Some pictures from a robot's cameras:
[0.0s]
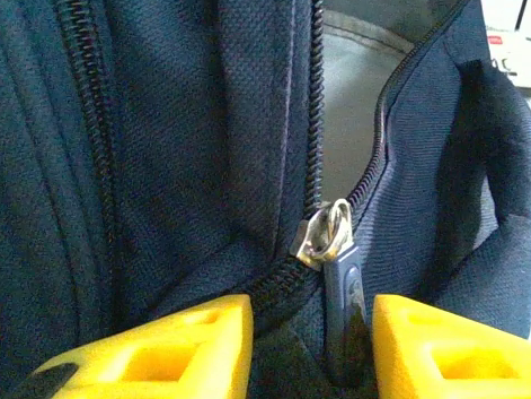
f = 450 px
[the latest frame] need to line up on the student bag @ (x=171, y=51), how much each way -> 3.0 cm left / 5.0 cm up
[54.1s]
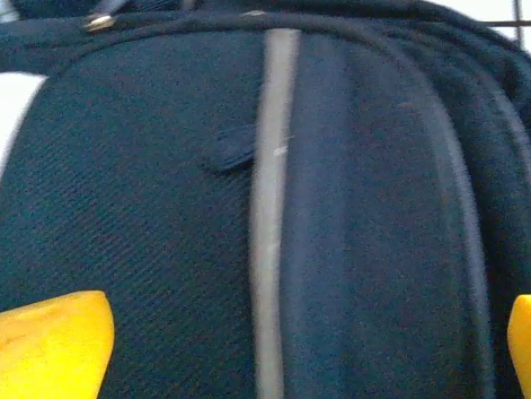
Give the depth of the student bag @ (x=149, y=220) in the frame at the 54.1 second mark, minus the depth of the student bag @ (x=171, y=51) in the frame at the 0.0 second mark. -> 5.1 cm
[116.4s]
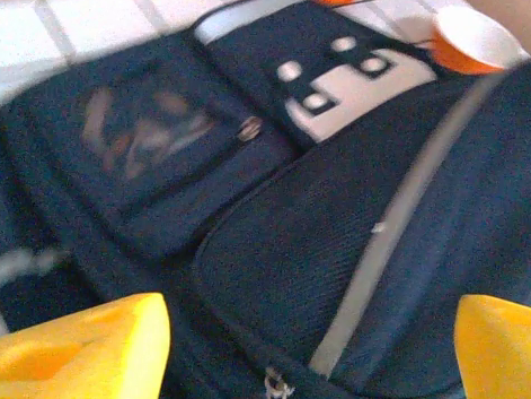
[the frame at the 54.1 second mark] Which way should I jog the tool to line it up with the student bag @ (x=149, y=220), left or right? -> left
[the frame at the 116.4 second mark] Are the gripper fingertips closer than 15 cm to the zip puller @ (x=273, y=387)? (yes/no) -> yes
